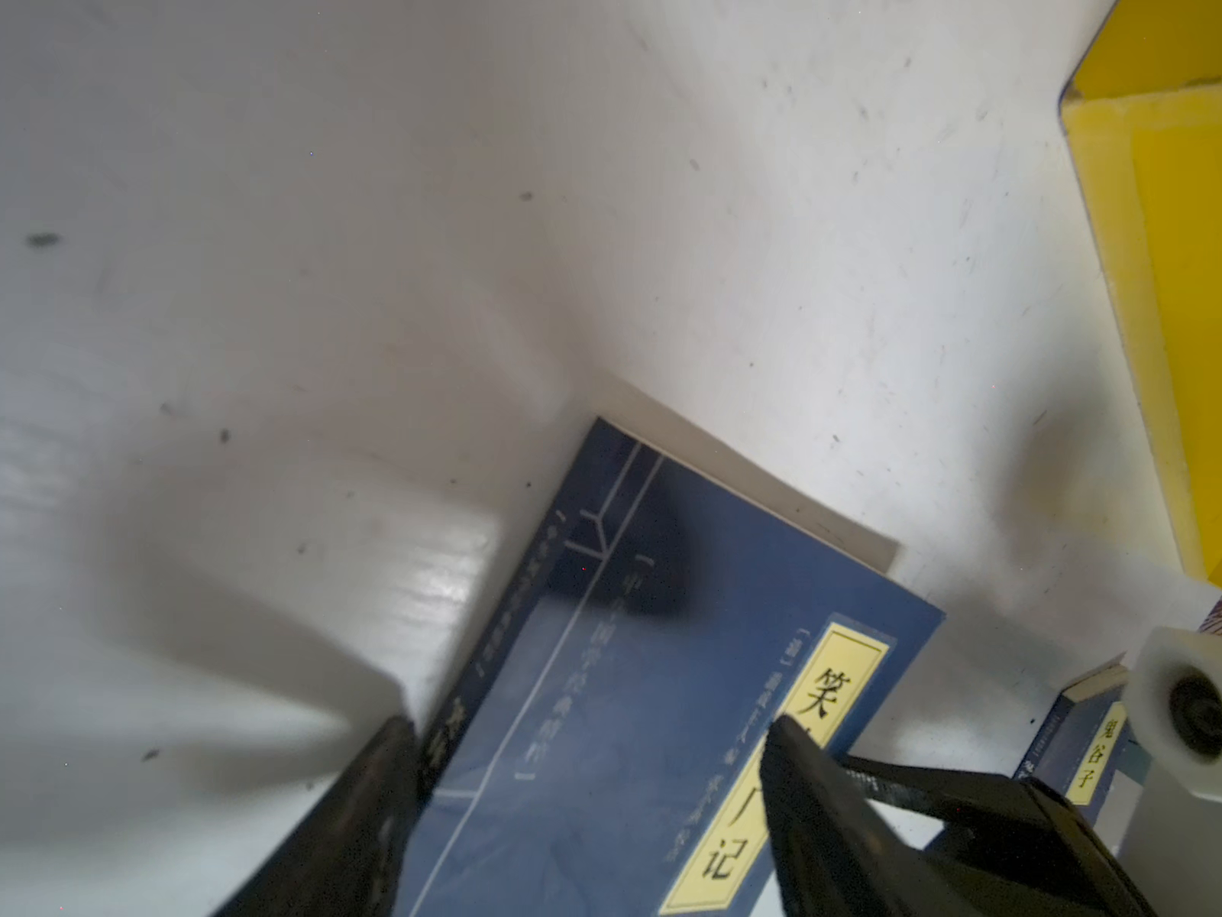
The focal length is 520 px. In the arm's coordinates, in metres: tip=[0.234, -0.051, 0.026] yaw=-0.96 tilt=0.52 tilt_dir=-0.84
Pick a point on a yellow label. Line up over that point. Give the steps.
Yellow label: pixel (844, 660)
Spot straight below the gripper: (564, 710)
Error right in the picture ≈ 0.084 m
Error up in the picture ≈ -0.023 m (measured in the arm's xy plane; from this camera angle, the point appears above the landing spot)
Picture right, in the arm's axes = (cos(yaw), sin(yaw)) = (cos(-0.96), sin(-0.96)) = (0.574, -0.819)
Picture up, in the arm's axes = (-sin(yaw), cos(yaw)) = (0.819, 0.574)
Move = error right × picture right + error up × picture up = 0.084 × (0.574, -0.819) + (-0.023) × (0.819, 0.574) = (0.029, -0.082) m
Goal = tip + move = (0.234, -0.051) + (0.029, -0.082) = (0.263, -0.133) m
Length of the move = √(0.029² + (-0.082)²) = 0.087 m
Already lined up (within 0.02 m)? 0.087 ≥ 0.02, so no
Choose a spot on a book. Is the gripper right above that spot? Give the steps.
Book: pixel (680, 619)
Spot straight below the gripper: (564, 710)
Error right in the picture ≈ 0.027 m
Error up in the picture ≈ 0.010 m
Picture right, in the arm's axes = (cos(yaw), sin(yaw)) = (cos(-0.96), sin(-0.96)) = (0.574, -0.819)
Picture up, in the arm's axes = (-sin(yaw), cos(yaw)) = (0.819, 0.574)
Move = error right × picture right + error up × picture up = 0.027 × (0.574, -0.819) + 0.010 × (0.819, 0.574) = (0.024, -0.016) m
Goal = tip + move = (0.234, -0.051) + (0.024, -0.016) = (0.258, -0.067) m
Length of the move = √(0.024² + (-0.016)²) = 0.029 m
Lined up (within 0.02 m)? 0.029 ≥ 0.02, so no
